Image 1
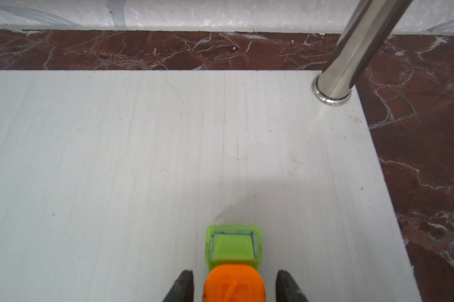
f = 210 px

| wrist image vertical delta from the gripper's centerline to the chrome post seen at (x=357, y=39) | up 0.093 m |
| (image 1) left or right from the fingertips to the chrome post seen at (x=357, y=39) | right |
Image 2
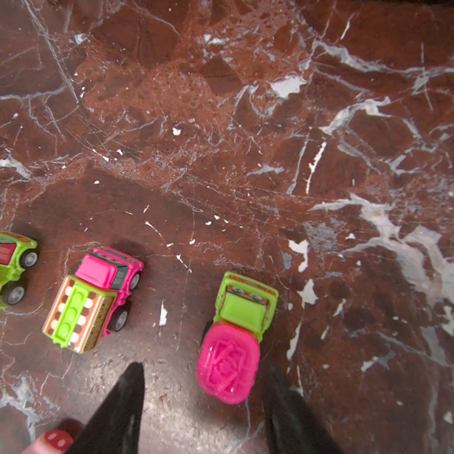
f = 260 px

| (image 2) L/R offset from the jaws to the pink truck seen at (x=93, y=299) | left 0.052 m |
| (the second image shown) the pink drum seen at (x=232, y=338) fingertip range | 0.025 m |
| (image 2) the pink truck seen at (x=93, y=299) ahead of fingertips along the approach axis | 0.039 m |
